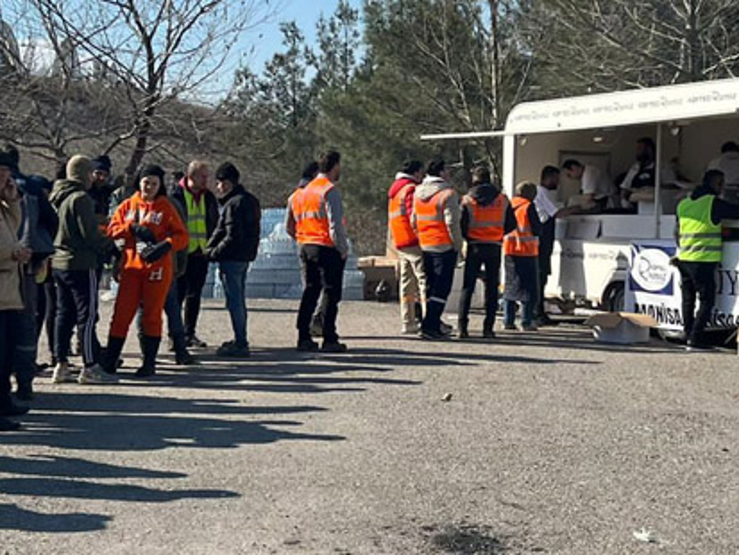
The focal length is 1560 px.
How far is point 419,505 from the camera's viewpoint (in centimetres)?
698

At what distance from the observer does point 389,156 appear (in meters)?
29.4

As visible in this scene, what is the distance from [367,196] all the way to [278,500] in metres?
23.1

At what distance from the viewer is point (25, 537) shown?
625cm

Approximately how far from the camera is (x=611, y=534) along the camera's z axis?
6518 millimetres

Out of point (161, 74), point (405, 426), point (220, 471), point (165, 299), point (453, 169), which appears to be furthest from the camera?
point (453, 169)

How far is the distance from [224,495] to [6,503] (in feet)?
3.23

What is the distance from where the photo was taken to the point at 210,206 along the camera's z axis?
12505mm

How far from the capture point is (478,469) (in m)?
7.83

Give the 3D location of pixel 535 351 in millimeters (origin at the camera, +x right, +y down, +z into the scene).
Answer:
(1448, 647, 13616)

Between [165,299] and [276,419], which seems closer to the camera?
[276,419]

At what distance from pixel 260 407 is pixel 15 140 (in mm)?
12079

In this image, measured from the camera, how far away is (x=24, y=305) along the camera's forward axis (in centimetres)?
922

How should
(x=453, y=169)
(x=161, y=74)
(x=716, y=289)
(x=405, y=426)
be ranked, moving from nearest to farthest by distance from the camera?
(x=405, y=426) < (x=716, y=289) < (x=161, y=74) < (x=453, y=169)

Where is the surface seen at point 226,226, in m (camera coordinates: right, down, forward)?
(-1.16, -0.41, 12.61)

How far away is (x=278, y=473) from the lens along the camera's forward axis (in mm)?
7679

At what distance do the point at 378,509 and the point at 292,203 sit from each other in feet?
22.2

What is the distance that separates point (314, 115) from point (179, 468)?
86.4 feet

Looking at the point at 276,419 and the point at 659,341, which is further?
the point at 659,341

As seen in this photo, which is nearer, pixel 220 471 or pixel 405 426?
pixel 220 471

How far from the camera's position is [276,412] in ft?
32.0

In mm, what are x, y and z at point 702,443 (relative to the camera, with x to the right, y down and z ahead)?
(1865, 928, 8789)

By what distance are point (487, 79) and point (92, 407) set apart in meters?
20.1
